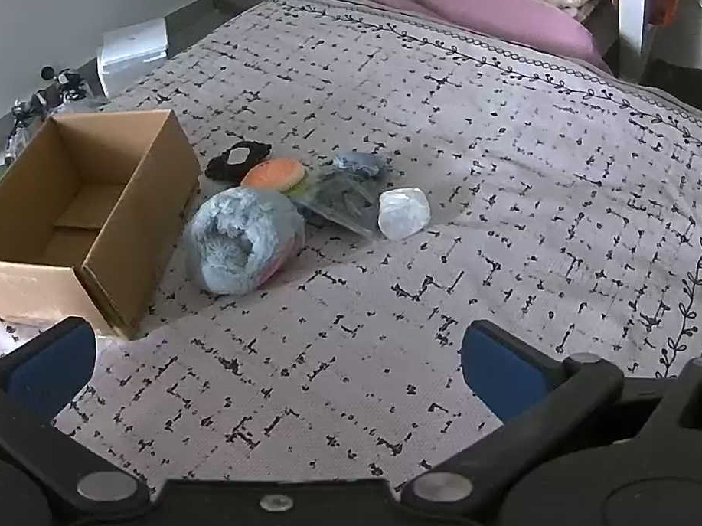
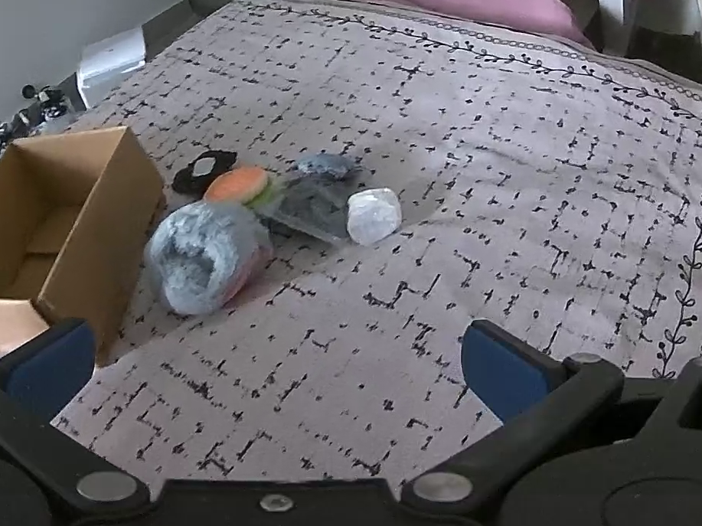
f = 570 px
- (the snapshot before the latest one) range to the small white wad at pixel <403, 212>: 0.463 m
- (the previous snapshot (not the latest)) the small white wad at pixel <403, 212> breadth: 0.044 m
